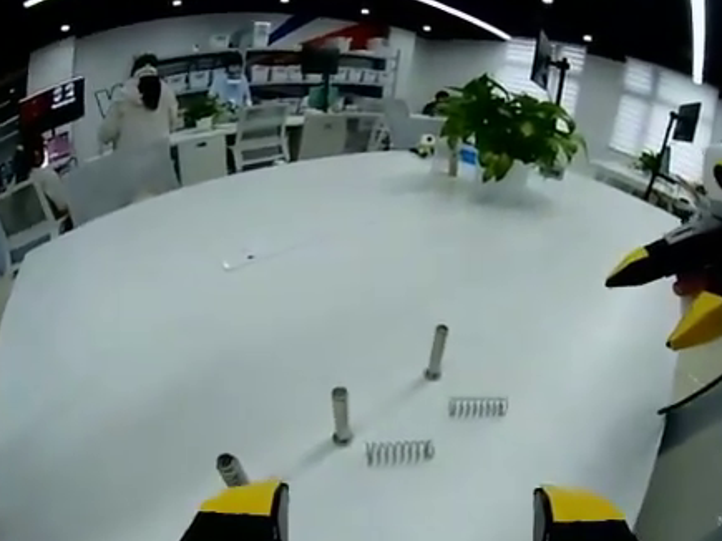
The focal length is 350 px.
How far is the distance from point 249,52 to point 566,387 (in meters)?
6.082

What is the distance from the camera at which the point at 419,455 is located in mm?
244

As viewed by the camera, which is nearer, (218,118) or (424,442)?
(424,442)

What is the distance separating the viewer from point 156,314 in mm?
407

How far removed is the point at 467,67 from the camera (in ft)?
19.246

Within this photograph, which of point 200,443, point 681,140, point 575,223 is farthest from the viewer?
point 681,140

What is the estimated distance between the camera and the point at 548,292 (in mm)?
470

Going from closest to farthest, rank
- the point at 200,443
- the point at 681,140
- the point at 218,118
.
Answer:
the point at 200,443, the point at 681,140, the point at 218,118

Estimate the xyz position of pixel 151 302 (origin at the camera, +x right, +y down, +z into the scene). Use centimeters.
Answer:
(-29.6, 3.2, 43.1)

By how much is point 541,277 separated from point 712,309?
389mm

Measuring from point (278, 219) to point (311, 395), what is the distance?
1.496 feet

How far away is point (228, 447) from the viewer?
0.811 feet

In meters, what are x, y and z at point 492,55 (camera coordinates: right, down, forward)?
(2.207, -4.188, 5.418)

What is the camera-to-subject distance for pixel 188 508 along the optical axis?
0.195m

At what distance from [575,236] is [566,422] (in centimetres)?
58.5

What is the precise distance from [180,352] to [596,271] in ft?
2.239

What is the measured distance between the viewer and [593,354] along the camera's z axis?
1.142 ft

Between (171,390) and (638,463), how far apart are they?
17.96 inches

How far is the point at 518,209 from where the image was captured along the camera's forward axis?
831 millimetres

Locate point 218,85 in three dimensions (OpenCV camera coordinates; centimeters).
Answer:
(-183.2, -234.1, 369.5)

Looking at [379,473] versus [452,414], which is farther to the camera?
[452,414]

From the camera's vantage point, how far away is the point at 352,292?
1.481ft

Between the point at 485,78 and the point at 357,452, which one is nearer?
the point at 357,452
